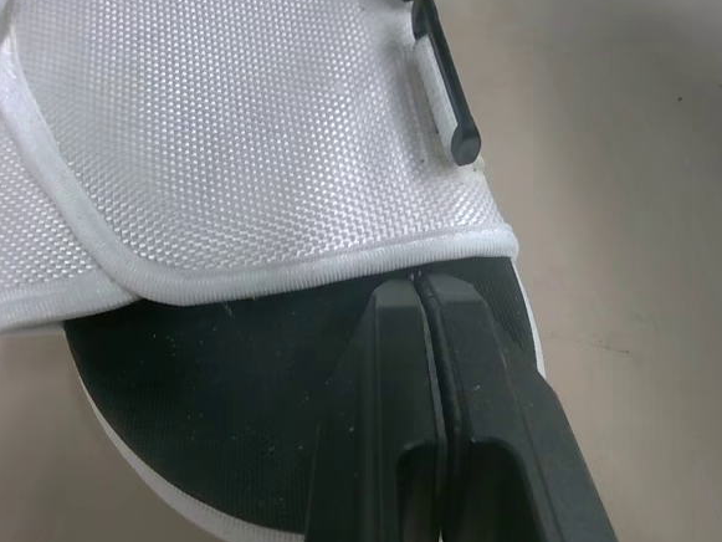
What distance separates pixel (167, 381) from the camera?
a: 10 centimetres b: 18 centimetres
a: 10 centimetres

Work out how far pixel (658, 26) is from the camera's viewpoint.
a: 19 centimetres b: 11 centimetres
a: 19 centimetres

Say the depth of pixel (188, 118).
a: 11 centimetres b: 6 centimetres
a: 11 centimetres

Say the depth of pixel (690, 29).
a: 37 centimetres b: 19 centimetres
b: 19 centimetres

ok so pixel (640, 198) and pixel (81, 267), which one is further away from the camera in this shot
a: pixel (81, 267) b: pixel (640, 198)
b: pixel (640, 198)

How distant is pixel (640, 198) from pixel (81, 267)?
a: 8 centimetres b: 15 centimetres c: 2 centimetres d: 4 centimetres
b: 15 centimetres

What's the range from the camera to pixel (39, 430)?
a: 12 centimetres b: 6 centimetres c: 3 centimetres d: 1 centimetre
a: 12 centimetres

